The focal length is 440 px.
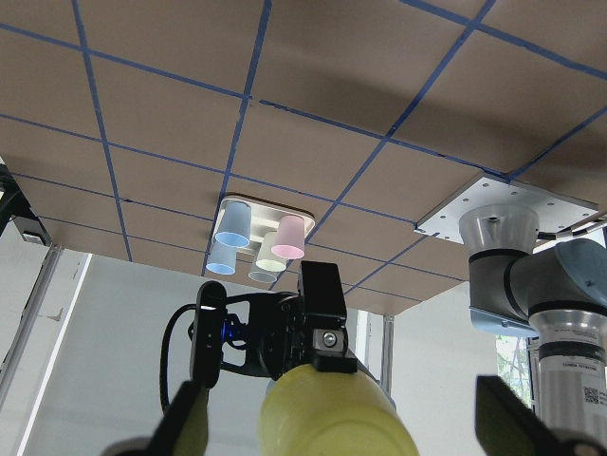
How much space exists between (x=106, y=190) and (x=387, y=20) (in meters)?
0.766

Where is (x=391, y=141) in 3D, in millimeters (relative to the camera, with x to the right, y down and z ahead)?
(144, -146, 740)

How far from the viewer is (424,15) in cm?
52.3

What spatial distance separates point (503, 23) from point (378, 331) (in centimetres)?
133.1

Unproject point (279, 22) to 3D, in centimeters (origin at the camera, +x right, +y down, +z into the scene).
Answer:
(-3.3, -26.0, 55.7)

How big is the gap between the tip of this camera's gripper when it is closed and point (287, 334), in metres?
0.189

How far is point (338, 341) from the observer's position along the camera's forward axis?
26.7 cm

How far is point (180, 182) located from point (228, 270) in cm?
31.3

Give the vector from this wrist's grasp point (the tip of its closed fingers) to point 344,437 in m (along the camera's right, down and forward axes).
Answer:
(0.007, 0.043, 0.051)

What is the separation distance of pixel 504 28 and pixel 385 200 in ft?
1.448

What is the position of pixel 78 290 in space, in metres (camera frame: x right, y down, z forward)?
(-1.204, 0.329, 2.336)

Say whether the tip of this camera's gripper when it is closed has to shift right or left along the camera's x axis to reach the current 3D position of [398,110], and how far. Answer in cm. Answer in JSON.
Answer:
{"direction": "right", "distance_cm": 13.1}

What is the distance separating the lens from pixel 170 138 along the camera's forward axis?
2.665 ft

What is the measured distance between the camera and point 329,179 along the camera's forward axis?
87.0 centimetres

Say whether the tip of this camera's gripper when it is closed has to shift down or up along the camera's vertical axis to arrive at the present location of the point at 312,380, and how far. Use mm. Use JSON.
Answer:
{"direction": "down", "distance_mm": 27}

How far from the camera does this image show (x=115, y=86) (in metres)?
0.703

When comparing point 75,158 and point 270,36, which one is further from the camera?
point 75,158

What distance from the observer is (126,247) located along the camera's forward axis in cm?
135.5

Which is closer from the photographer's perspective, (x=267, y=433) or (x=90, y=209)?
(x=267, y=433)

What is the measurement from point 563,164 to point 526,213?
0.454 feet

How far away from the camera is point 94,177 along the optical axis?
0.979 metres

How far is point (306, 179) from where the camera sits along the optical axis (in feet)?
2.889

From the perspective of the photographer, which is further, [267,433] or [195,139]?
[195,139]

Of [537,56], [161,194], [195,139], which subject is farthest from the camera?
[161,194]

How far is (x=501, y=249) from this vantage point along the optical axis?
83.5 cm

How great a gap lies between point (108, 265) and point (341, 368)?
7.892ft

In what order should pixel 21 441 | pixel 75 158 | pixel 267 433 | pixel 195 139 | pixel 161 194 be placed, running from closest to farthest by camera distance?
pixel 267 433
pixel 195 139
pixel 75 158
pixel 161 194
pixel 21 441
